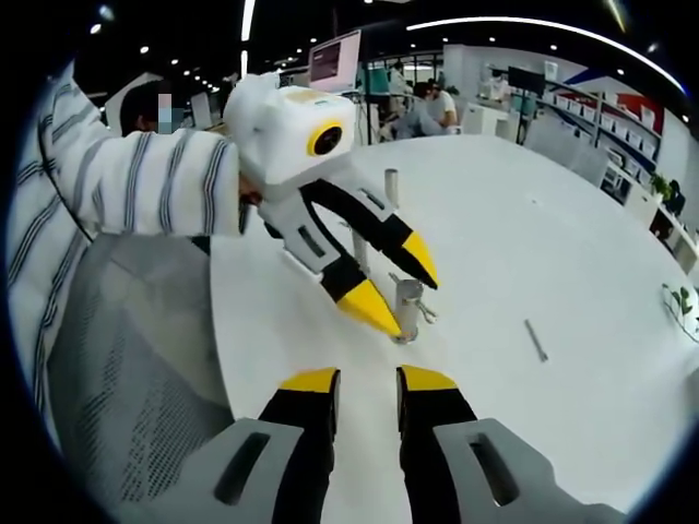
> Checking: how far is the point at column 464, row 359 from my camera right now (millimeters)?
Looks like 179 mm.
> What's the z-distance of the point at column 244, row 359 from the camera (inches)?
Around 7.5 in.
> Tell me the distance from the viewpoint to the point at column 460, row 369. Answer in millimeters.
Depth: 172 mm.
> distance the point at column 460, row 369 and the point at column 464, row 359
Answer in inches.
About 0.4 in, straight-line.
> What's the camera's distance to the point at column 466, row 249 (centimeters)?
Approximately 28.0 cm.
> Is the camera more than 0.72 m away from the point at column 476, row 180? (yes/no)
no
